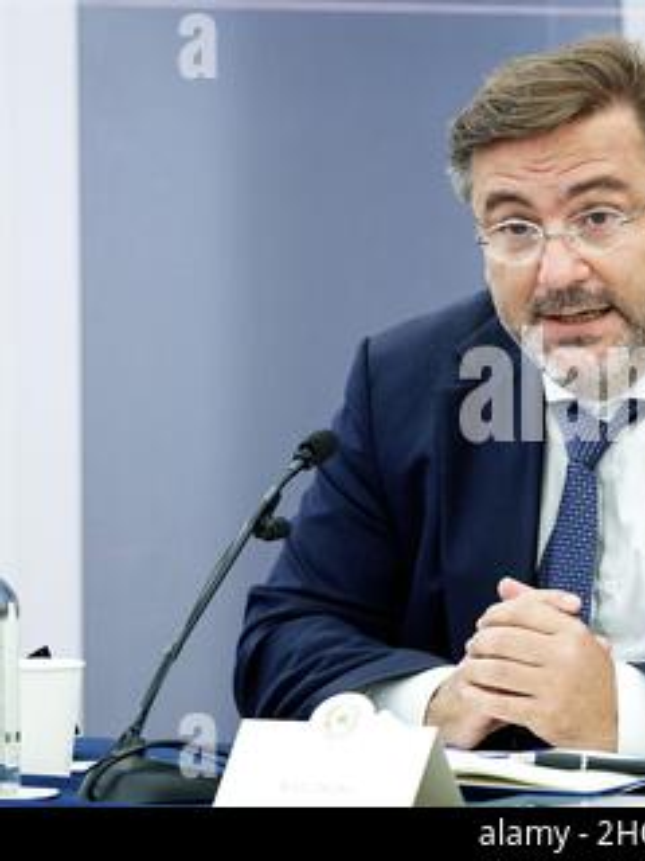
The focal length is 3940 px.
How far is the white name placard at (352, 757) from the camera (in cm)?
342.0
